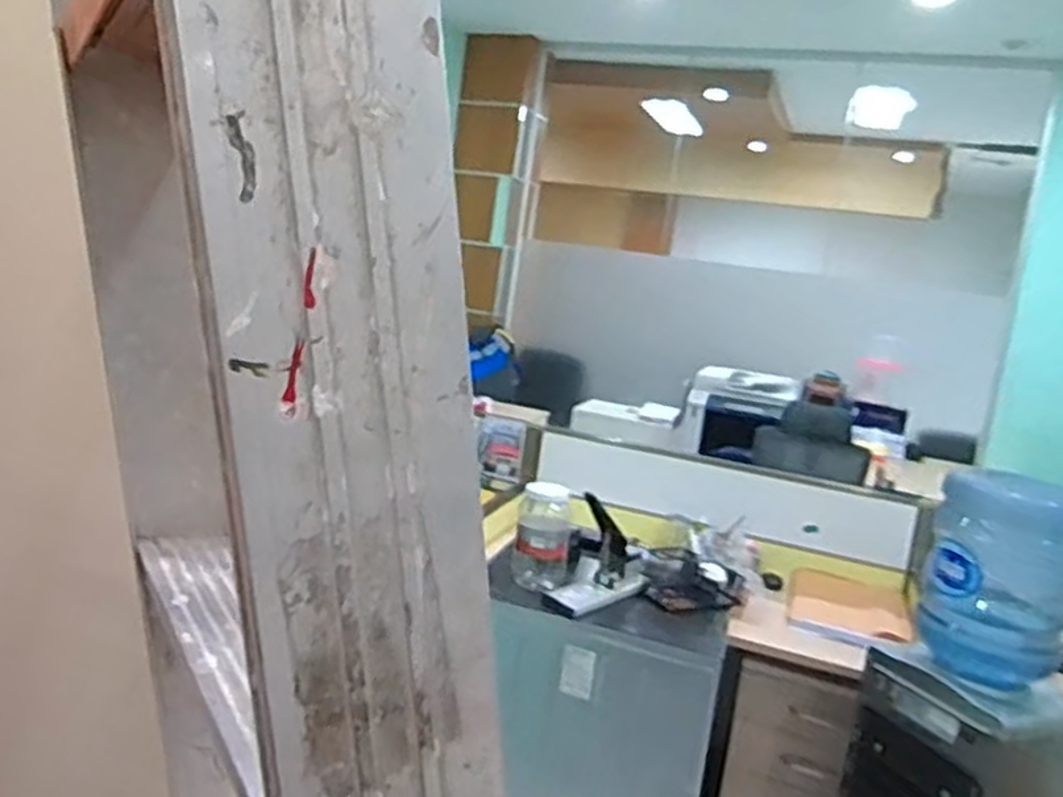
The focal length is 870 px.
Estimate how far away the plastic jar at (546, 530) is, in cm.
189.4
